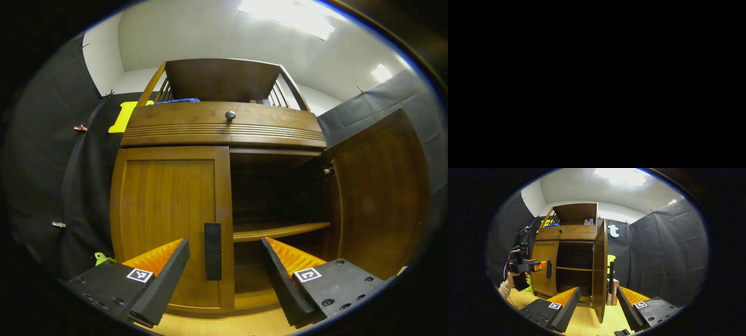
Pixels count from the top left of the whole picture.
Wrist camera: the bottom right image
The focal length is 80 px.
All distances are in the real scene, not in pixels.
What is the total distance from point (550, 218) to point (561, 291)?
142.9 centimetres

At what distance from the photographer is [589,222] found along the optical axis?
87.1 cm

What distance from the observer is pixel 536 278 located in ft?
1.453

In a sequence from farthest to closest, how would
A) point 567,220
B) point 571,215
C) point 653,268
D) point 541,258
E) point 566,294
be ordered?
point 567,220 → point 571,215 → point 653,268 → point 541,258 → point 566,294

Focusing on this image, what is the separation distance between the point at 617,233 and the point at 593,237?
2.918ft

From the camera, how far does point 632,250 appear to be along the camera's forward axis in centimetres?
118.6

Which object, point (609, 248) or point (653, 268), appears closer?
point (653, 268)

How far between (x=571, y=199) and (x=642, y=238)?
262.7 centimetres

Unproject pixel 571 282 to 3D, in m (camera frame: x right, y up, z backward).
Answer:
(-0.323, -0.402, -0.824)

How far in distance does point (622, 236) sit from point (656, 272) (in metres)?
0.896

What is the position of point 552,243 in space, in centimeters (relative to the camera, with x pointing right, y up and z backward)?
(-36.3, 9.6, -51.7)

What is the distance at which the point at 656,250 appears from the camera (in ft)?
2.528

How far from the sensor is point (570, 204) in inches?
28.25

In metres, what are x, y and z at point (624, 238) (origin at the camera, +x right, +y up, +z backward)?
(0.500, 0.311, -1.282)

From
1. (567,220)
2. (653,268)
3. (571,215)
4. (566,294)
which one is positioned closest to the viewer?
(566,294)

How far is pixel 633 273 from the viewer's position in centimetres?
106.8

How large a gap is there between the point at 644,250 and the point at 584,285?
101.3 cm

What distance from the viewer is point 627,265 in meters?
1.181

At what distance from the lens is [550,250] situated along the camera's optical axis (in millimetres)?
506

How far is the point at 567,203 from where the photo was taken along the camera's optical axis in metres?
1.794

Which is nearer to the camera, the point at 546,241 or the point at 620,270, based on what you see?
the point at 546,241

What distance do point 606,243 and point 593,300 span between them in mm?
418

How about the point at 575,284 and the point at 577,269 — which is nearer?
the point at 577,269
